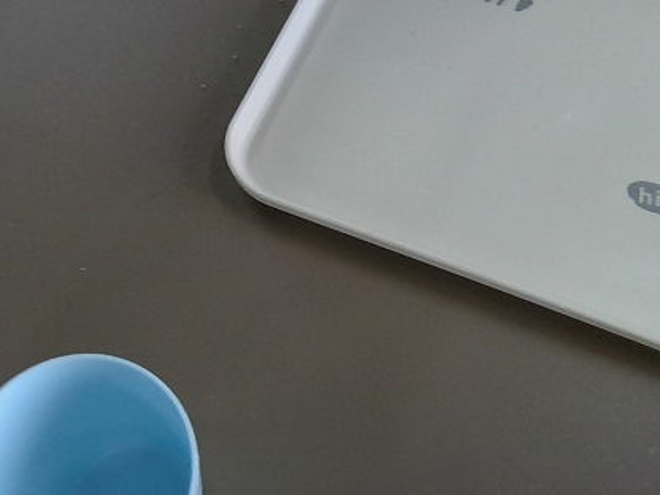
[request] Report the point-to-point distance between point column 465, row 338 and point column 560, row 402. (Unit: cm) No need to be exact. Answer in JSON.
[reply] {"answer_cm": 5}
[request] From this vantage point, how far off is point column 595, row 300, in cm? No need to be exact. Answer in JSON.
[reply] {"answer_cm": 34}
[request] Could you estimate how far point column 465, row 338 is from the camera, in cm? No need to be exact. Answer in JSON.
[reply] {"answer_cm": 33}
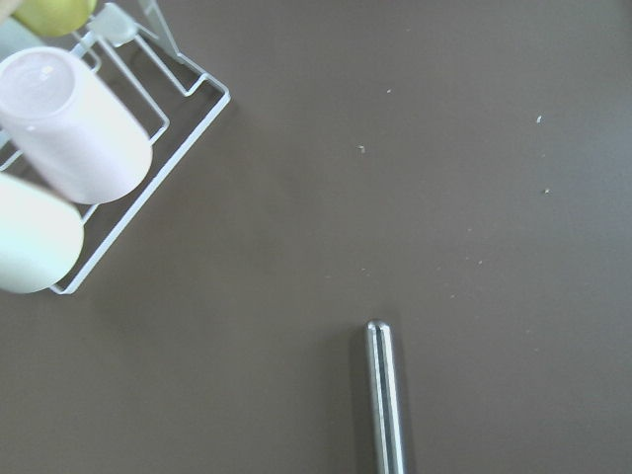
[request] Report the point-to-point distance between point column 317, row 151 and point column 210, row 160. (Unit: cm) No need to be exact. Answer in JSON.
[reply] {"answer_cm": 10}
[request] From this vantage point, how far off is point column 352, row 171, in cm? No need to be exact. Answer in JSON.
[reply] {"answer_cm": 42}
[request] Could you estimate how far point column 317, row 151 is from the camera, in cm? No need to be exact. Answer in JSON.
[reply] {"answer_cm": 42}
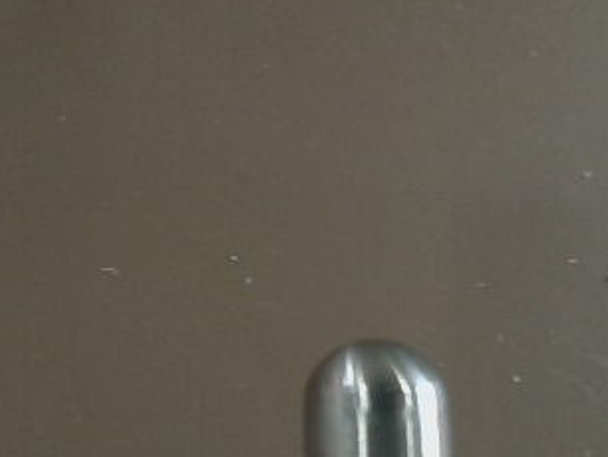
[request] Report the point-to-point distance between point column 124, row 179 and point column 58, row 344. (Unit: cm) No need to be exact. Answer in JSON.
[reply] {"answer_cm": 5}
[request] From this vantage point, how far off is point column 161, row 88, in cm? No need to be exact. Answer in JSON.
[reply] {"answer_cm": 25}
[request] Could you estimate how far point column 410, row 132 is from the camera, in cm? No need to be exact. Answer in JSON.
[reply] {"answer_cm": 26}
